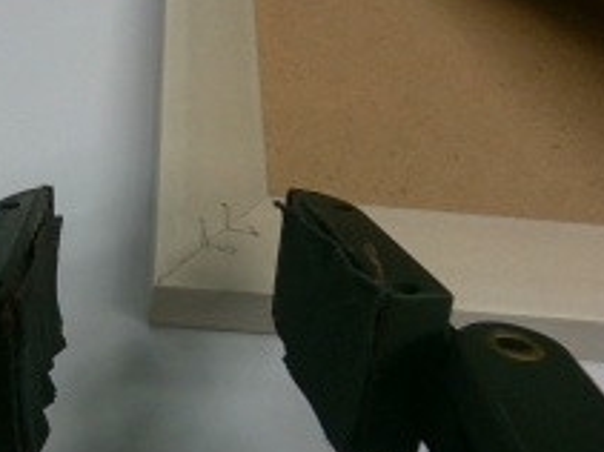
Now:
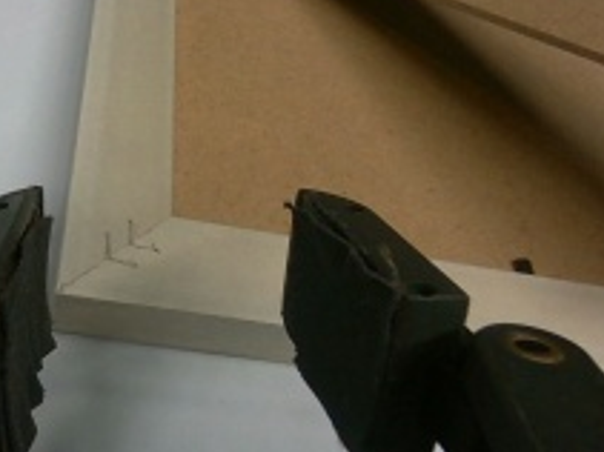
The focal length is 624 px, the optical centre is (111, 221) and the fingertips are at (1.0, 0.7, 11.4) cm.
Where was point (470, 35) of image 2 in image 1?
out of view
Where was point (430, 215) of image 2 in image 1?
[558, 174]
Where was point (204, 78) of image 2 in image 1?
[289, 47]
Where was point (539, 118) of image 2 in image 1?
out of view
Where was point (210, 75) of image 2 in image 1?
[295, 43]
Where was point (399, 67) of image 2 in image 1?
[501, 13]
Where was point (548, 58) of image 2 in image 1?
out of view
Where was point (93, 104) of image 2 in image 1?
[177, 88]
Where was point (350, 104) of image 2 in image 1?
[453, 59]
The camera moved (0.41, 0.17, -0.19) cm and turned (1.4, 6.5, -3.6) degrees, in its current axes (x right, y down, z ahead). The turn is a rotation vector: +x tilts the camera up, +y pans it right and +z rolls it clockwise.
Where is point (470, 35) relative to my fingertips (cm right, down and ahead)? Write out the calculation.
In image 1: out of view, so can't triangulate
Estimated depth: about 20.1 cm
Right of the camera = (x - centre x) * depth / focal length = (470 - 111) * 20.1 / 624 = 11.6 cm
Down from the camera = (y - centre y) * depth / focal length = (35 - 221) * 20.1 / 624 = -6.0 cm
From the fingertips = (right, down, depth) - fingertips = (11.6, -6.0, 20.1) - (1.0, 0.7, 11.4) = (10.6, -6.7, 8.7) cm
Would the fingertips close on that exact spot? no
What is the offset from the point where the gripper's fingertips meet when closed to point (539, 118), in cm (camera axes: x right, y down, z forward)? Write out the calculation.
In image 1: out of view, so can't triangulate
Estimated depth: about 18.5 cm
Right of the camera = (x - centre x) * depth / focal length = (539 - 111) * 18.5 / 624 = 12.7 cm
Down from the camera = (y - centre y) * depth / focal length = (118 - 221) * 18.5 / 624 = -3.1 cm
From the fingertips = (right, down, depth) - fingertips = (12.7, -3.1, 18.5) - (1.0, 0.7, 11.4) = (11.7, -3.8, 7.1) cm
Would the fingertips close on that exact spot? no
